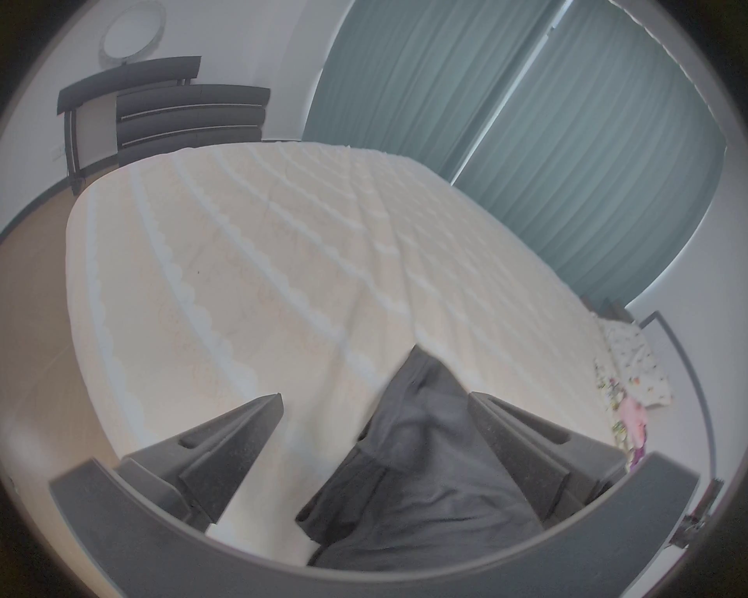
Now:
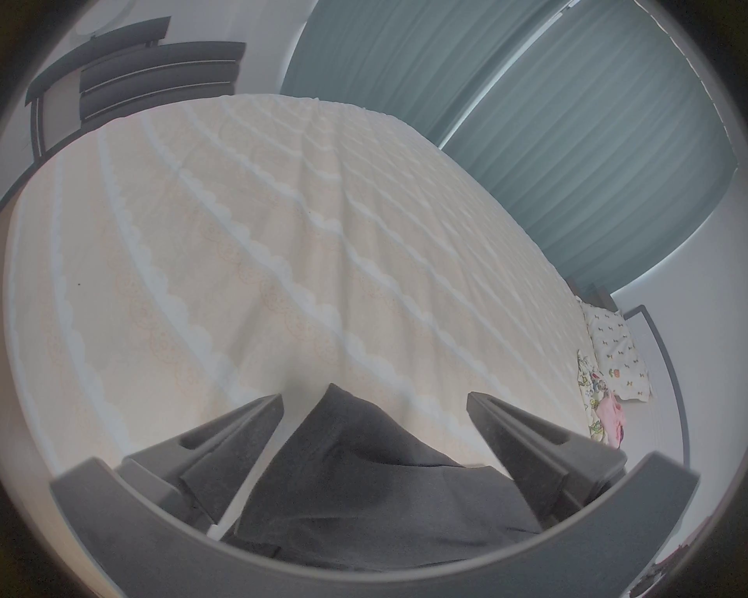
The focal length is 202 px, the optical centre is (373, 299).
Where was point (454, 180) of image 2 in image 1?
[468, 213]
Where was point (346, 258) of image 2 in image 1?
[405, 274]
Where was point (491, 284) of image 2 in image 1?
[509, 297]
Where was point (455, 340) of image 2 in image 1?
[485, 334]
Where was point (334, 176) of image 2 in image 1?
[382, 215]
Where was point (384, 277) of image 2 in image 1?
[431, 288]
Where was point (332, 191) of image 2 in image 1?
[384, 227]
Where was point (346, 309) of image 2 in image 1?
[411, 306]
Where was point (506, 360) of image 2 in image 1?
[527, 355]
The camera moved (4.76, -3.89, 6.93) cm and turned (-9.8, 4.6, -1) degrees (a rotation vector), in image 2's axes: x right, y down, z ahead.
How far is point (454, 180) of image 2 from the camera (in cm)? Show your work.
Match in image 1: (468, 213)
Lens distortion: too large to triangulate
Depth ~ 61.3 cm
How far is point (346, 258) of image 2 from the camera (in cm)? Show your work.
Match in image 1: (405, 274)
Lens distortion: small
Without the rotation = (405, 274) rotated by (9.8, -4.6, 1) degrees = (390, 239)
Disparity in x = 390 - 346 = 44 px
Pixels from centre = 390 - 373 = 17 px
Depth = (focal length * move right - pixels from centre * move ahead) / disparity = (202 * 4.76 - 17 * 6.93) / 44 = (961.52 - 117.81) / 44 = 843.71 / 44 = 19.2 cm
